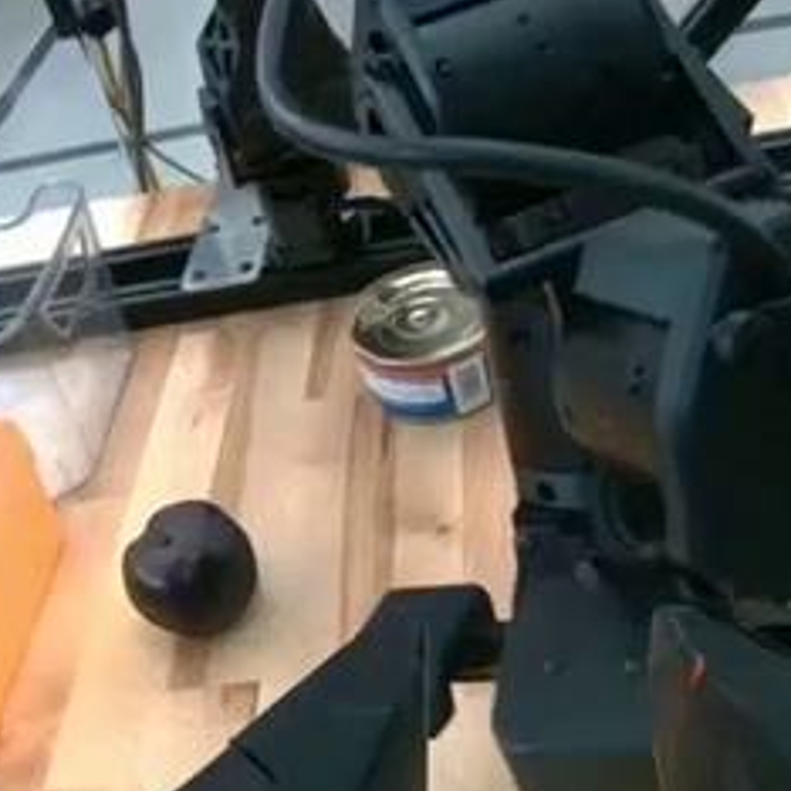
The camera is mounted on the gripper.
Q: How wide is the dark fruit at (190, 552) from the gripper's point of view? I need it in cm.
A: approx. 5.6 centimeters
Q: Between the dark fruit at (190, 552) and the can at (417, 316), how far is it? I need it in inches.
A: approx. 7.1 inches
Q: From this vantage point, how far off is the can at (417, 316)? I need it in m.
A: approx. 0.569 meters
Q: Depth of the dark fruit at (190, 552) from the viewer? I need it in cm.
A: approx. 46.7 centimeters
